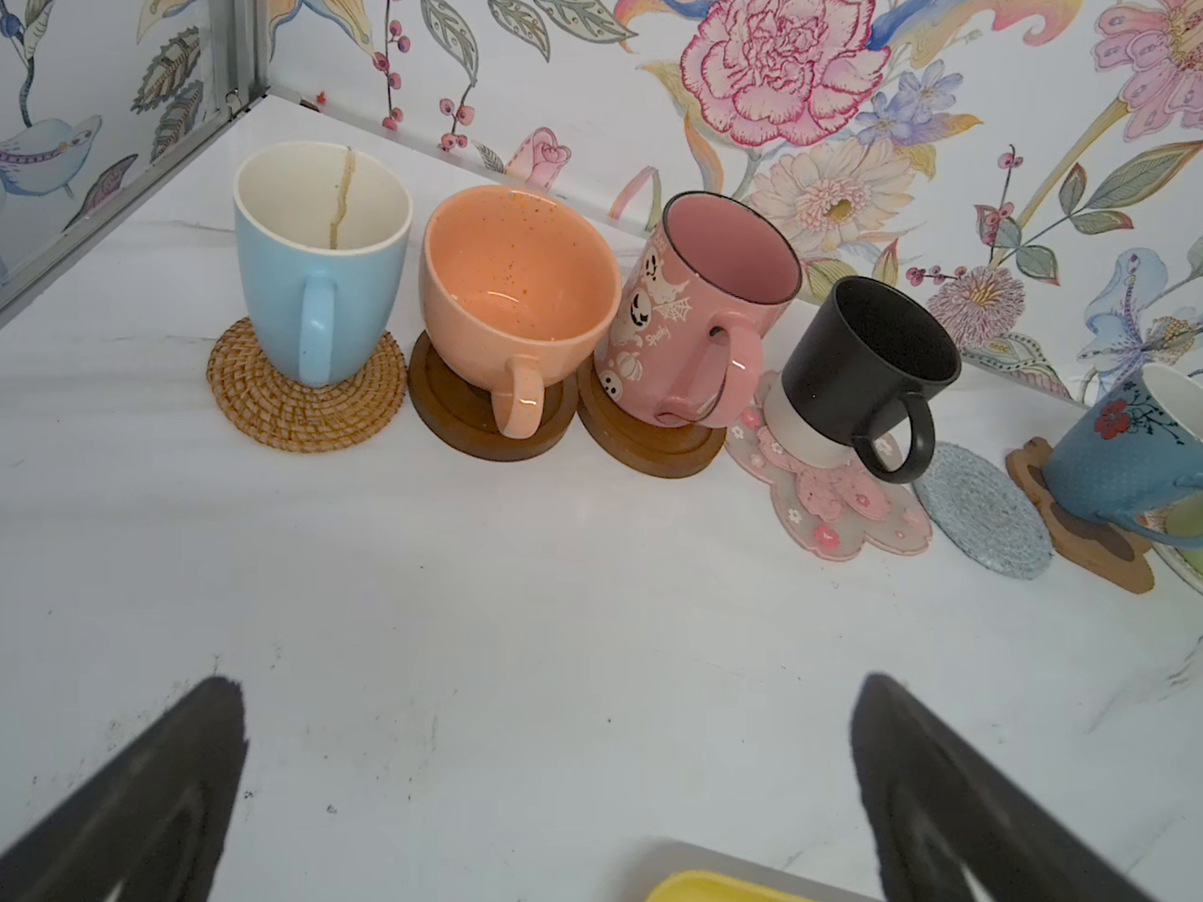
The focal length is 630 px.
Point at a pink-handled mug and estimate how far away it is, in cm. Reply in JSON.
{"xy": [716, 242], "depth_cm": 39.2}
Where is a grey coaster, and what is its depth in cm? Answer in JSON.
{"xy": [977, 506], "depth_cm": 46.8}
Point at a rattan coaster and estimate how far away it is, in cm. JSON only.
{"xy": [305, 421], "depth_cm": 34.2}
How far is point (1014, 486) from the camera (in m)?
0.496
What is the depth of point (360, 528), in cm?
31.9
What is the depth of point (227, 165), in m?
0.466
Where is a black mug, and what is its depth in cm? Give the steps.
Position in the image: (846, 374)
Endpoints: (839, 442), (923, 307)
Size in pixels = √((923 - 839)² + (442 - 307)²) = 159 px
Real size ≈ 10.7 cm
Depth = focal length · real size / size in pixels = 630 · 10.7 / 159 = 42.4 cm
